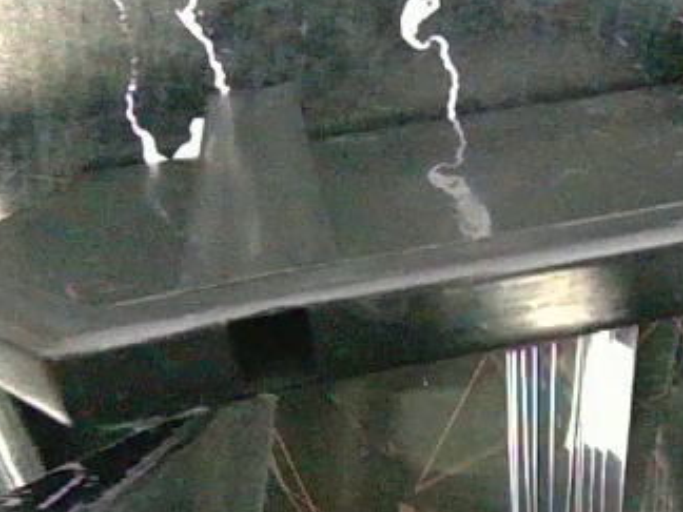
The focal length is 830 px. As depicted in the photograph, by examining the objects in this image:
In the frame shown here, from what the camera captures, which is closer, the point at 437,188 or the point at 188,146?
the point at 437,188

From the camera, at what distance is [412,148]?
0.132 metres

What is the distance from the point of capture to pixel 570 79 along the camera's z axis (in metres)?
0.146

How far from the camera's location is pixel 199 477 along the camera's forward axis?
11.3 centimetres

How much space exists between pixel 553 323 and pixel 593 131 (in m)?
0.066

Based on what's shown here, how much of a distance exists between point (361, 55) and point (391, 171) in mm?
29

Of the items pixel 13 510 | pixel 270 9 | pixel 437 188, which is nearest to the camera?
pixel 13 510

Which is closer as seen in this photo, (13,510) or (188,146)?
(13,510)

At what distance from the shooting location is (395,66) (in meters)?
0.142

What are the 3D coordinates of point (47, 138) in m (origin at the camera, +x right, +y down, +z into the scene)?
(-0.046, -0.019, 0.142)

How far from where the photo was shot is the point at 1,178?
14.4 centimetres

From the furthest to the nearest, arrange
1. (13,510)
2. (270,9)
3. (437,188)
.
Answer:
(270,9) → (437,188) → (13,510)

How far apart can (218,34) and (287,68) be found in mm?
12

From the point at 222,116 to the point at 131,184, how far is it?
0.058ft

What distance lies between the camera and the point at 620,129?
12.7 cm

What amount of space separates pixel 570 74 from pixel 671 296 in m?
0.084

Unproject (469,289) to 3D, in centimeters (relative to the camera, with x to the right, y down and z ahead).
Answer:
(1.1, 0.3, 6.8)

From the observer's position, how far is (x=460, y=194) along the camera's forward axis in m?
0.108

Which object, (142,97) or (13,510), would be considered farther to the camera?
(142,97)

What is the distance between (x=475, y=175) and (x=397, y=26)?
0.122 ft

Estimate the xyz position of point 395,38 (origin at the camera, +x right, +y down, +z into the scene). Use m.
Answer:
(0.009, -0.036, 0.140)

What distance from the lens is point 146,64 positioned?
13.8 cm

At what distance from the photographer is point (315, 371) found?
0.236 ft
